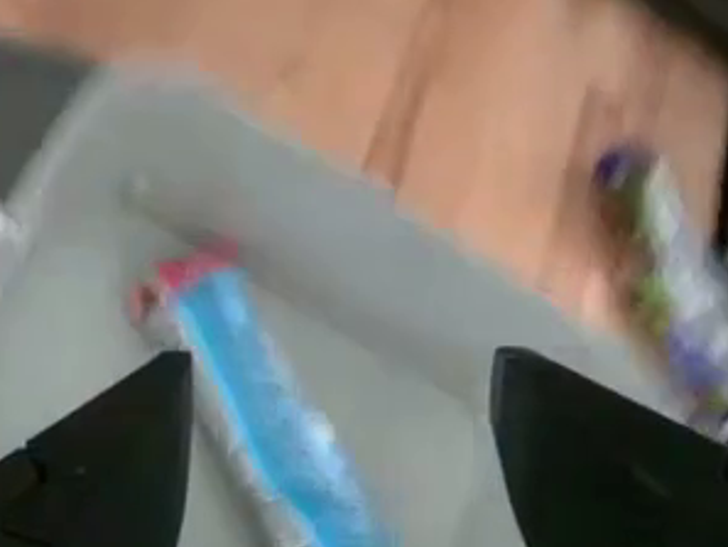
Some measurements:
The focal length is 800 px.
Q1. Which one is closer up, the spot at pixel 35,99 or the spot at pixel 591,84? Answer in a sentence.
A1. Of the spot at pixel 35,99 and the spot at pixel 591,84, nearest the camera position is the spot at pixel 35,99.

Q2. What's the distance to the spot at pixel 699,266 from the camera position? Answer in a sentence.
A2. The image puts the spot at pixel 699,266 at a depth of 0.366m.

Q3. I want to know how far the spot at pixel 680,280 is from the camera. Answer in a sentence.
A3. In this image, the depth of the spot at pixel 680,280 is roughly 0.363m.

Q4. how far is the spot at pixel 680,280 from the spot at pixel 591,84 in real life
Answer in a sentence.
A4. The spot at pixel 591,84 and the spot at pixel 680,280 sit about 0.112m from each other.

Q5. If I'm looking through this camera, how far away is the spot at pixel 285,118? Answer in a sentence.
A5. By my estimate, the spot at pixel 285,118 is 0.316m from the camera.

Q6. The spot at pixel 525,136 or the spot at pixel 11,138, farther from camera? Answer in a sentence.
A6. From the camera's viewpoint, the farther of the spot at pixel 525,136 and the spot at pixel 11,138 is the spot at pixel 525,136.

